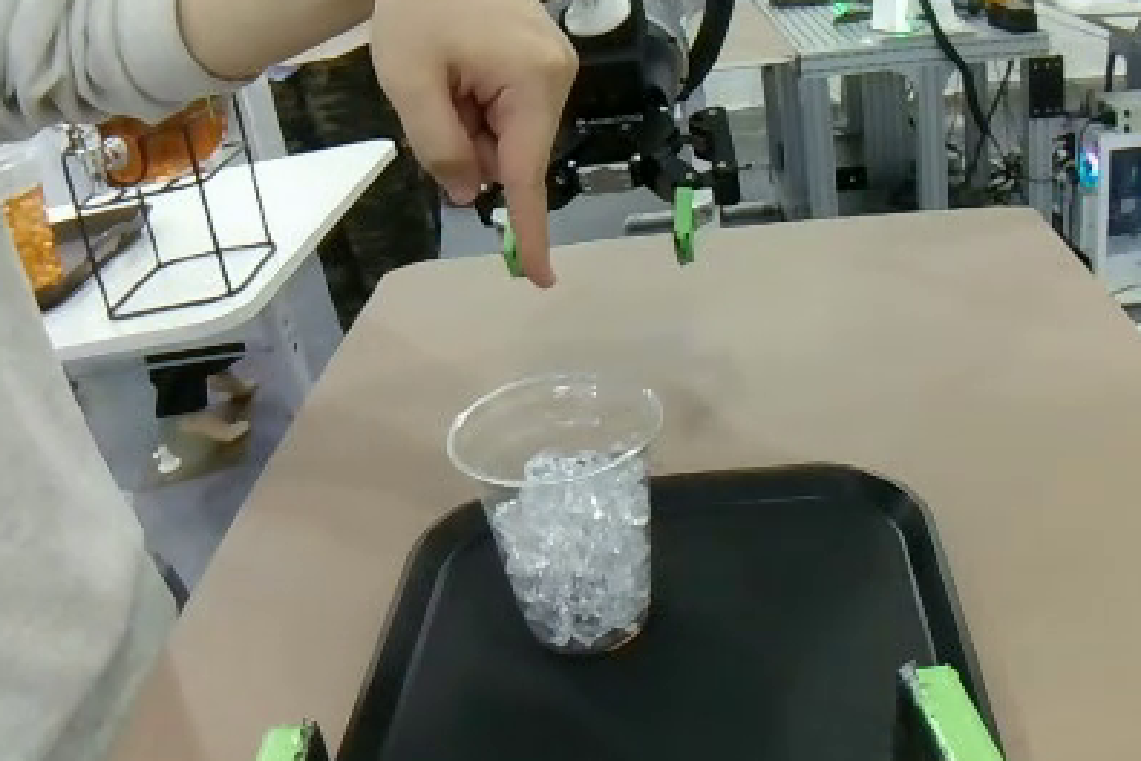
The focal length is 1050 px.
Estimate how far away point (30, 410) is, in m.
0.495
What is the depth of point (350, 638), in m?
0.500
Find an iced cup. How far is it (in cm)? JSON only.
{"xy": [569, 482], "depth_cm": 41.7}
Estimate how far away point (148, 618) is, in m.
0.580
